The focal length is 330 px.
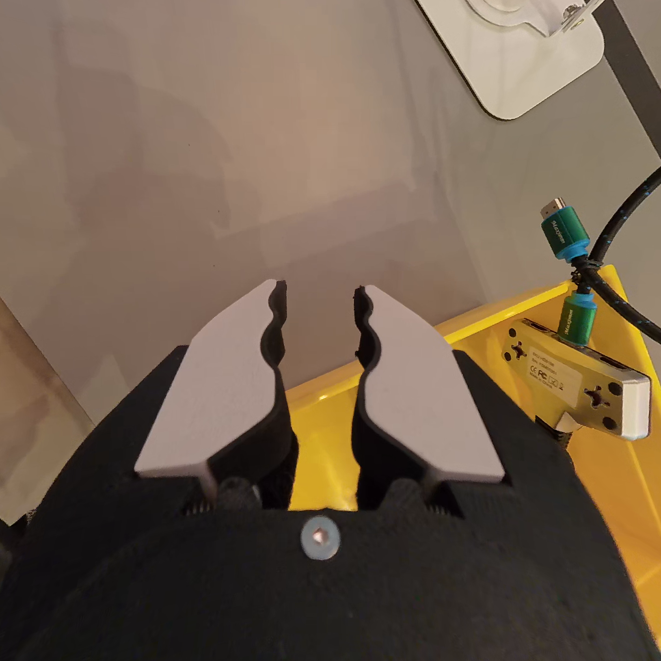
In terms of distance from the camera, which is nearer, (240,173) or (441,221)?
(240,173)

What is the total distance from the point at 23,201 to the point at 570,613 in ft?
1.049

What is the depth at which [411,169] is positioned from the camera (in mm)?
281

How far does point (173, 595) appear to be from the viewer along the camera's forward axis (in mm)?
45

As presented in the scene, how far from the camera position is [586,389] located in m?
0.203

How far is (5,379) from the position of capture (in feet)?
0.772

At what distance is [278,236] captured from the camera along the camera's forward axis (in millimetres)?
254

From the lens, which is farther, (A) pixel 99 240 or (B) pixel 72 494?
(A) pixel 99 240

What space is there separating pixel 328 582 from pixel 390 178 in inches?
11.32

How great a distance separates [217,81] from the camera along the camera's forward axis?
0.794 feet

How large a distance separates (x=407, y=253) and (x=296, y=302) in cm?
10.6

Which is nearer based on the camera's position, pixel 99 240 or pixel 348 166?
pixel 99 240

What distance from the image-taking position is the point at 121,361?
8.97 inches

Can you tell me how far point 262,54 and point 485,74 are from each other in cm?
20.3

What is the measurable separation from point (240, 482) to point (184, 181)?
0.245 meters

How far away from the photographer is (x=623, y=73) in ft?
1.101

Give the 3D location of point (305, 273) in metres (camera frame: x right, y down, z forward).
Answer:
(-0.020, -0.047, 0.259)

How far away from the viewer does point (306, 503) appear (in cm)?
25.6

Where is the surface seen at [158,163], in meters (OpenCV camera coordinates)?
(-0.129, -0.126, 0.232)

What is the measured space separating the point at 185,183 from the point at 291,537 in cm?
25.7

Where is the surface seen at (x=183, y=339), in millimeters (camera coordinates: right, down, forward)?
(-109, 5, 237)
